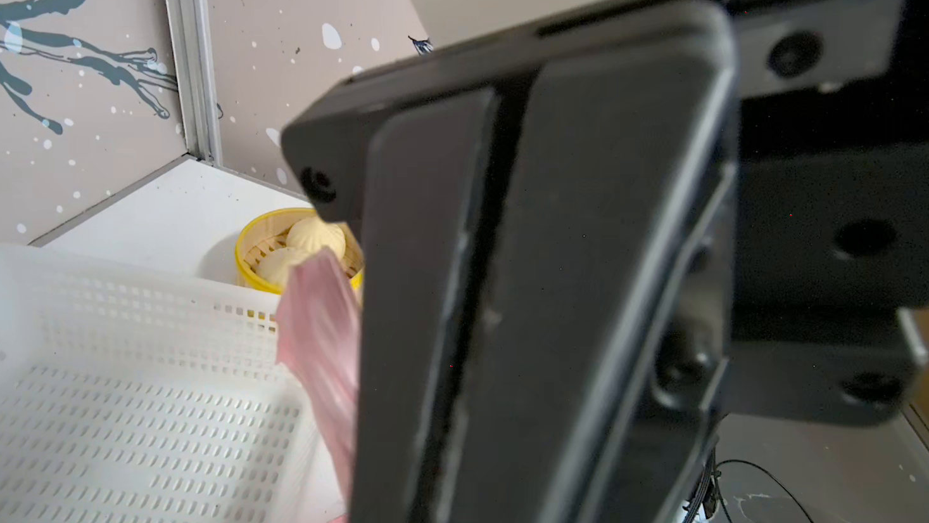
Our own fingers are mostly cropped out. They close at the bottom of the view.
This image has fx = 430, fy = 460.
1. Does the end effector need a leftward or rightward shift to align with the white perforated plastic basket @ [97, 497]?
Left
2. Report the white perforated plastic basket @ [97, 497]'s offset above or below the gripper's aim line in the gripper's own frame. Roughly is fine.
Down by 23 centimetres
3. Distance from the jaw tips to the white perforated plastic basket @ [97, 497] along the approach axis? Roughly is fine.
17 centimetres
